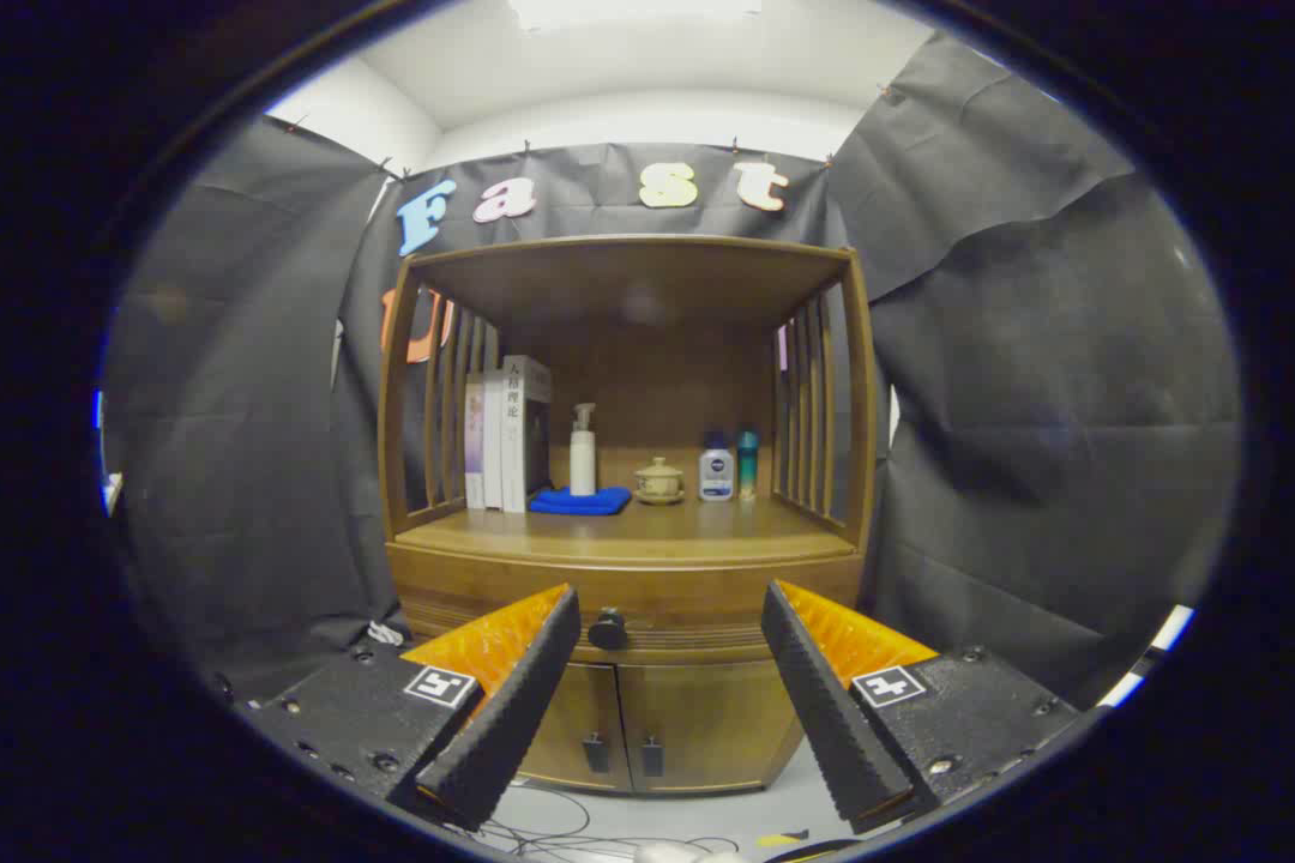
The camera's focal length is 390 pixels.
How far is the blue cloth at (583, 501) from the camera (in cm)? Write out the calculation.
True size ≈ 15.5 cm
Endpoints: (530, 501), (628, 501)
Size in pixels = 628 - 530 = 98 px
Distance = focal length * true size / size in pixels = 390 * 15.5 / 98 = 61.7 cm
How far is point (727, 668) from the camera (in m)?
0.352
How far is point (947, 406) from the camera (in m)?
0.740
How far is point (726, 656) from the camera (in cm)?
35.4
